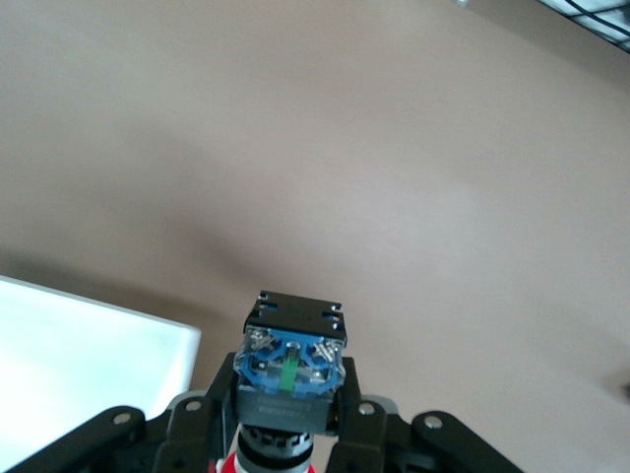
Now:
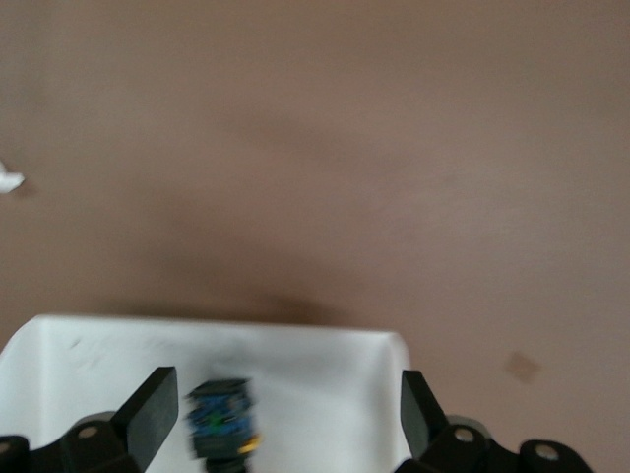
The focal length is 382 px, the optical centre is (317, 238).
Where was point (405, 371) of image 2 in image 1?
on the gripper
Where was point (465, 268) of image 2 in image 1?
[313, 288]
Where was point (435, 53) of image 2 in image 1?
[330, 88]
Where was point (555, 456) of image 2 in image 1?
on the gripper
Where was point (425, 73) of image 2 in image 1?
[318, 104]
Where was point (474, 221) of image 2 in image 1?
[331, 247]
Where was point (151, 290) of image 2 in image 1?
[24, 244]
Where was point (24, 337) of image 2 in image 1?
out of view
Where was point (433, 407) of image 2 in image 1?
on the gripper
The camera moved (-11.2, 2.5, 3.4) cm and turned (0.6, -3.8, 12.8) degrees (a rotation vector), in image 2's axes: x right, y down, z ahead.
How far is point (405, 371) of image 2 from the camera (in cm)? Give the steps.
Match in image 1: it moves with the camera, so can't triangulate
Depth ≈ 14.4 cm
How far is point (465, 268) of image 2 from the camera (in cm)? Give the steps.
Match in image 1: (313, 288)
Lens distortion: small
Corrected for the turn = (313, 288) rotated by (-0.6, 3.8, -12.8) degrees = (350, 289)
Disparity in x = 350 - 465 = -115 px
Pixels from centre = 350 - 317 = 33 px
Depth = (focal length × move right - pixels from centre × move ahead) / disparity = (382 × (-11.2) - 33 × 3.4) / (-115) = (-4278.4 - 112.2) / (-115) = -4390.6 / (-115) = 38.2 cm
